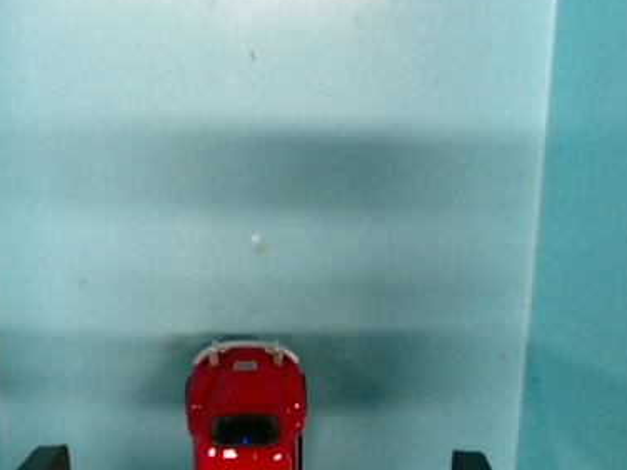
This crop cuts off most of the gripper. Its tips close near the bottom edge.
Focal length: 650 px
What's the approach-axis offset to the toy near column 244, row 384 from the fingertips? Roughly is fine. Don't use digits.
seven centimetres
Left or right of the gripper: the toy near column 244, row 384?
left
